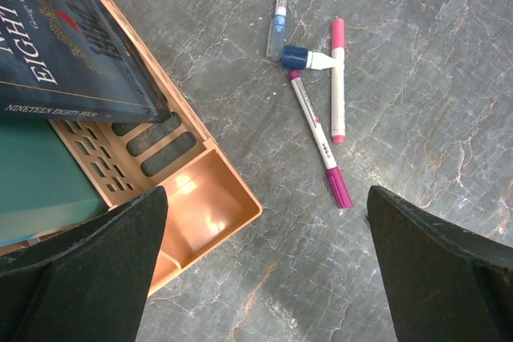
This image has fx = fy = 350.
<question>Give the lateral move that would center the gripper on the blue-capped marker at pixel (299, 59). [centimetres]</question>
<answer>right by 3</answer>
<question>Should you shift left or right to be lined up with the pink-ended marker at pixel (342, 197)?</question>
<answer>right</answer>
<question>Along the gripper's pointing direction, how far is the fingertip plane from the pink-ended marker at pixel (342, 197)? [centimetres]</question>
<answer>9</answer>
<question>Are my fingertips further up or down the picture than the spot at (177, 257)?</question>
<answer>up</answer>
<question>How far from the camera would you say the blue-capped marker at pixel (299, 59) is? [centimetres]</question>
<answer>33</answer>
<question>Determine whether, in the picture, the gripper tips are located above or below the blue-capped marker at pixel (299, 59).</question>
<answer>below</answer>
